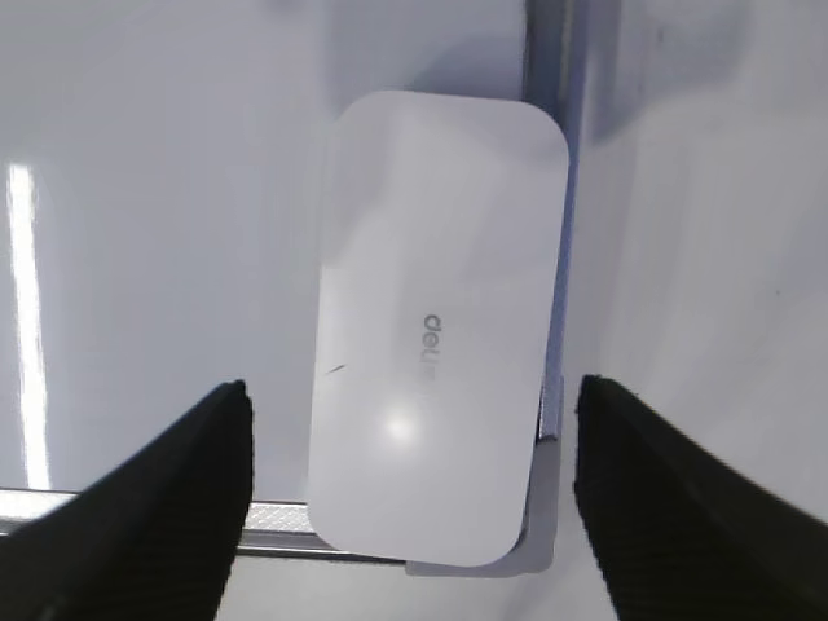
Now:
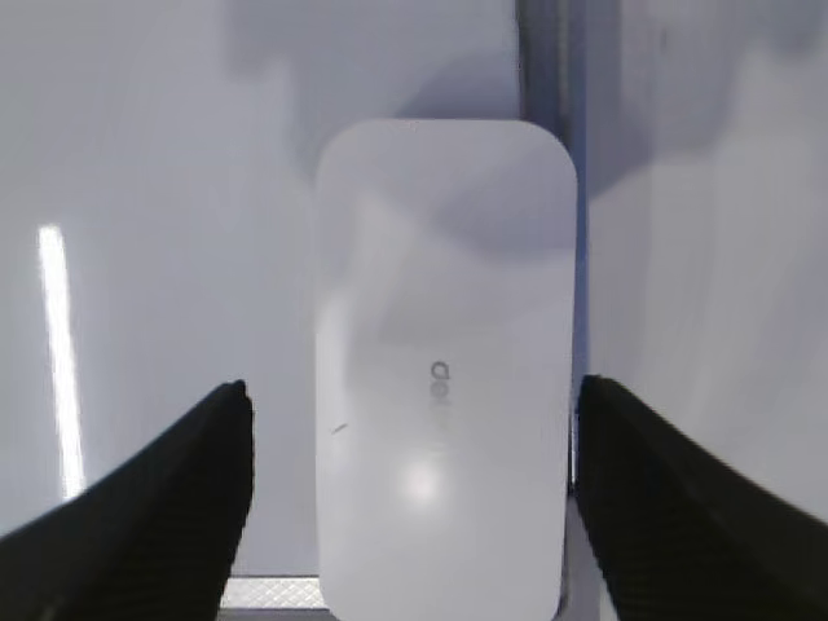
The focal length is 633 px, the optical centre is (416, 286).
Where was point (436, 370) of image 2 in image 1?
[429, 322]
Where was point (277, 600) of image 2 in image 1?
[261, 523]
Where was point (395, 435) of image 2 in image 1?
[385, 379]
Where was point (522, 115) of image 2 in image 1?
[523, 96]
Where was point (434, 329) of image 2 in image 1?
[428, 287]
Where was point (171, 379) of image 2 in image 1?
[177, 316]
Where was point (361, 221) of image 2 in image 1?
[370, 184]
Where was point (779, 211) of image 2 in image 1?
[748, 205]
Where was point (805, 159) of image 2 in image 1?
[776, 159]
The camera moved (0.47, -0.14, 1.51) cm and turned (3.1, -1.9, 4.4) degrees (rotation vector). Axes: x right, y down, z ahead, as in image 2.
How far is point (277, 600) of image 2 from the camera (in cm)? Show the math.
In image 1: (261, 523)
Lens distortion: small
With the camera's turn undone = (261, 523) rotated by (-3.1, 1.9, -4.4) degrees = (300, 572)
Parallax in y = 572 - 600 = -28 px
Pixels from centre = 572 - 286 = 286 px
Depth = (focal length * move down - pixels from centre * move ahead) / parallax = (633 * (-0.14) - 286 * 1.51) / (-28) = (-88.62 - 431.86) / (-28) = -520.48 / (-28) = 18.6 cm
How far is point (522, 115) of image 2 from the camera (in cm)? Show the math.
In image 1: (523, 96)
Lens distortion: small
With the camera's turn undone = (523, 96) rotated by (-3.1, 1.9, -4.4) degrees = (529, 123)
Parallax in y = 123 - 115 = 8 px, too small to triangulate
Depth by eye: about 17.2 cm
